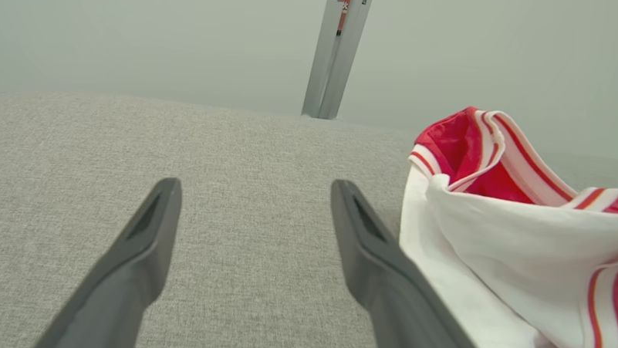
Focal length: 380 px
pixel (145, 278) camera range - 0.075 m
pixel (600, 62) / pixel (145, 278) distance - 1.021 m
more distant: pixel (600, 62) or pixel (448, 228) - pixel (600, 62)
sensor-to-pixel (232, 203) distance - 0.283 m
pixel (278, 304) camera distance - 0.222 m
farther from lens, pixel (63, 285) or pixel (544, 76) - pixel (544, 76)
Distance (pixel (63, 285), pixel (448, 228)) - 0.218 m
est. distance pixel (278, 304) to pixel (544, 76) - 0.838 m
